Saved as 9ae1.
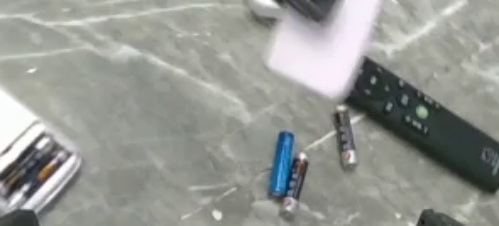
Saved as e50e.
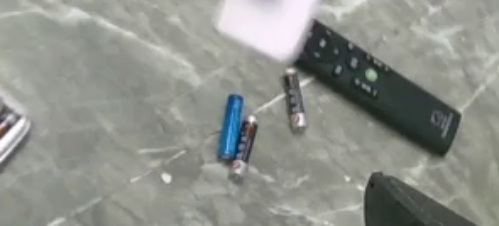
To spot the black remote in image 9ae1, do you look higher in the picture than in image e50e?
no
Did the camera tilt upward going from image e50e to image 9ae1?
yes
